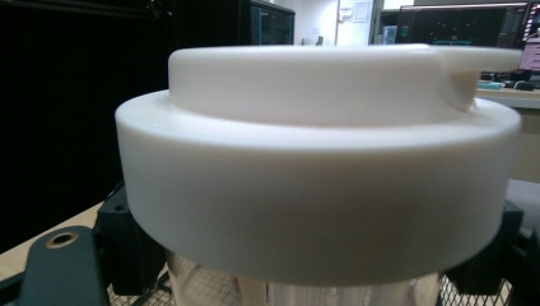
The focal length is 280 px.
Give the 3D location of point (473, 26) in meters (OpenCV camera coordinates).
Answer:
(1.155, -0.718, 1.559)

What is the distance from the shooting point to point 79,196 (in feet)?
3.83

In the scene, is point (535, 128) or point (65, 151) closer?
point (65, 151)

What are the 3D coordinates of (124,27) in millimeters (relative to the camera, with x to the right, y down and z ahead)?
(-651, -562, 1233)

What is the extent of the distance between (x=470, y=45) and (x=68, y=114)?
6.778 feet

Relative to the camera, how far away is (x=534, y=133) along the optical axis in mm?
1262

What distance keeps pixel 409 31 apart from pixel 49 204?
2034 millimetres

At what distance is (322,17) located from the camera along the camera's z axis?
151.09 inches

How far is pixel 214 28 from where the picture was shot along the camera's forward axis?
1331 millimetres

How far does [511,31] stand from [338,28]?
2649 millimetres

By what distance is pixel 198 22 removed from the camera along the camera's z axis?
134.9 centimetres

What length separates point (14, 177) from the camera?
3.132 ft

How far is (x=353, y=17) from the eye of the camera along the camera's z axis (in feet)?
12.53

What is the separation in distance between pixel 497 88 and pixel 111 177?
1.89 meters

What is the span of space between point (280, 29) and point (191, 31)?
0.54 metres

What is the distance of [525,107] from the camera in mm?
1238

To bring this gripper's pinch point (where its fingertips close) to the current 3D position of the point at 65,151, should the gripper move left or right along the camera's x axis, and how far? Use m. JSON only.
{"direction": "left", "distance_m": 0.817}

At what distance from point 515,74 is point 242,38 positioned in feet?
4.89

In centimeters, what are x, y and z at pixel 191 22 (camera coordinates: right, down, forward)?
(-38.3, -64.2, 135.9)

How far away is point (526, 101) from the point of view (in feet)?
3.98

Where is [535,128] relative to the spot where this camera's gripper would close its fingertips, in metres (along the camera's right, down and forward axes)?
(1.203, -0.118, 1.142)
